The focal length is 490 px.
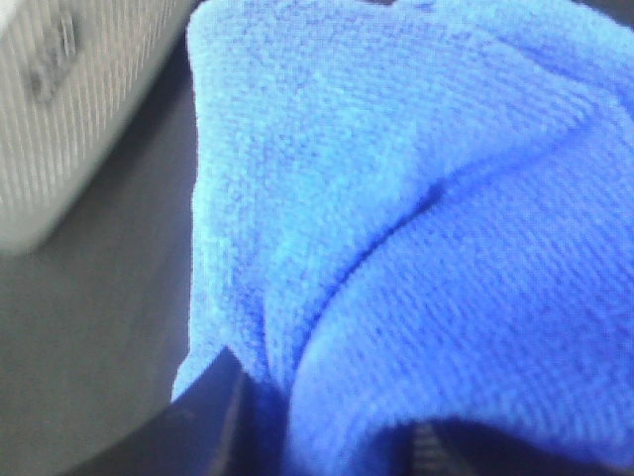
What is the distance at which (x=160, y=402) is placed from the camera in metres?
0.418

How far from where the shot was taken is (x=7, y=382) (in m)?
0.451

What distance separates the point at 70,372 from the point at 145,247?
125mm

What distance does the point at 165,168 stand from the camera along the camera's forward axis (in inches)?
18.05

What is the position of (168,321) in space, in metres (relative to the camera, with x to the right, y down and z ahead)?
(-0.128, 0.087, 0.429)

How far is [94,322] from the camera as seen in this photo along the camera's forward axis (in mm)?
443

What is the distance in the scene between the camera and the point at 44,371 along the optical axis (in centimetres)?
44.5

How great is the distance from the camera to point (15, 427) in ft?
1.443

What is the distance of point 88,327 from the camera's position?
44.3cm

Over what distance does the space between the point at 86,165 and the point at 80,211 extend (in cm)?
5.9

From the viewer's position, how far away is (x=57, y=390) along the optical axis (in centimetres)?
43.8

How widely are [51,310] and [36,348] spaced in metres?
0.035

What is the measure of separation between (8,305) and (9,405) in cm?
8.8

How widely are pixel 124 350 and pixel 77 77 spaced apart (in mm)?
227

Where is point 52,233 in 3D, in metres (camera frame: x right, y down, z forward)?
(-0.250, 0.012, 0.471)

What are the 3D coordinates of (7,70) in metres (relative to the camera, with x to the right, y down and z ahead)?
(-0.185, -0.090, 0.300)

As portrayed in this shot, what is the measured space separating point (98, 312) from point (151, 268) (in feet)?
0.200

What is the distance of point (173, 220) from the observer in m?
0.447
